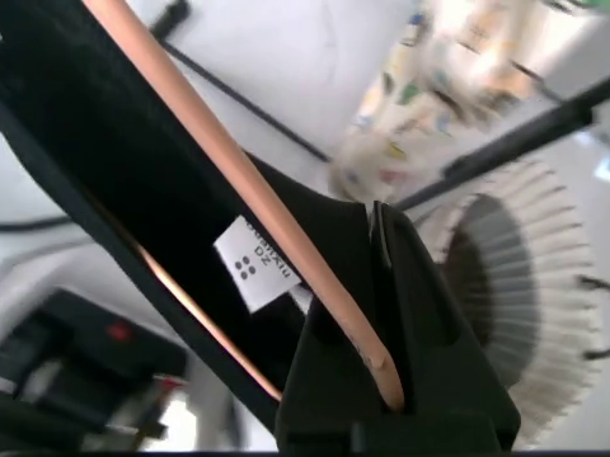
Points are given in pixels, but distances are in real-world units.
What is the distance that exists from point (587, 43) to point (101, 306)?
1325 millimetres

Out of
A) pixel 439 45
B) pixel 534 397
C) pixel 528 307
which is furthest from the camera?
pixel 528 307

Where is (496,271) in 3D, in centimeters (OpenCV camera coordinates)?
(45.7, 10.1, 94.6)

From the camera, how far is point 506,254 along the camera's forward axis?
2.989ft

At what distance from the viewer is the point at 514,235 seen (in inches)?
34.61

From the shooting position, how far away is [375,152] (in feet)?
1.686

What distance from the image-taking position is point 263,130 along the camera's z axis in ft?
3.626

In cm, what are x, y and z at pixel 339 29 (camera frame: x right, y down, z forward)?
(10.3, -57.3, 117.5)

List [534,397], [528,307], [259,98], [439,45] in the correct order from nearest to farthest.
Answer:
[439,45], [534,397], [528,307], [259,98]

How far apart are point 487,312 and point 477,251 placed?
0.150 meters

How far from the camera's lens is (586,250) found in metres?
0.715

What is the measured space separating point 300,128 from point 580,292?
2.512 ft

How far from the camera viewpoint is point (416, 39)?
1.521 ft

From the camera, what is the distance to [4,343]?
2.415 feet

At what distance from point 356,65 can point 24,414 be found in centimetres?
107.8

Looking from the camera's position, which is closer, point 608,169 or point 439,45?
point 439,45

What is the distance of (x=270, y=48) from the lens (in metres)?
1.136

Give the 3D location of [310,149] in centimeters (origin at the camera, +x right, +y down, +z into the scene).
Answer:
(1.8, -21.5, 111.4)

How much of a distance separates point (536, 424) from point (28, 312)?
90.4 centimetres

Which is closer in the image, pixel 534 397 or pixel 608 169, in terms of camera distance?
pixel 534 397

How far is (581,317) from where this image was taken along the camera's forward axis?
73.4cm

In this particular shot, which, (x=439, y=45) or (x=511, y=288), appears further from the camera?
(x=511, y=288)

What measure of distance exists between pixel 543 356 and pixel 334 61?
91.3cm
